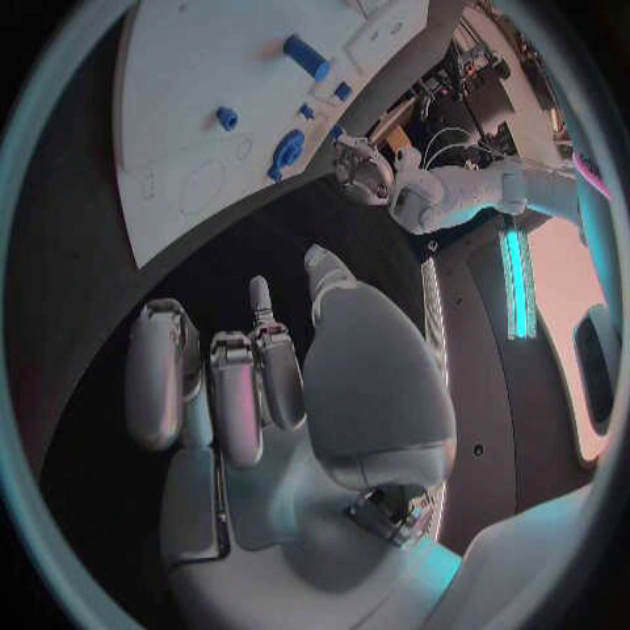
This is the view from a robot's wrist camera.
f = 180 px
Prompt: What's the z-distance of the surface at x=169, y=201 from the camera? Roughly is fine.
Response: About 13 cm from the camera.

Prompt: What's the z-distance of the surface at x=271, y=168 from the camera? Roughly is fine.
Response: About 25 cm from the camera.

Prompt: What's the z-distance of the surface at x=286, y=135 from the camera? Roughly is fine.
Response: About 21 cm from the camera.

Prompt: What's the z-distance of the surface at x=201, y=236 from the camera? Roughly is fine.
Response: About 26 cm from the camera.

Prompt: What's the z-distance of the surface at x=208, y=205 from the camera? Roughly is fine.
Response: About 19 cm from the camera.

Prompt: What's the z-distance of the surface at x=159, y=244 from the camera? Roughly is fine.
Response: About 15 cm from the camera.

Prompt: Say the depth of the surface at x=273, y=124. Roughly is fine.
Response: Approximately 17 cm.

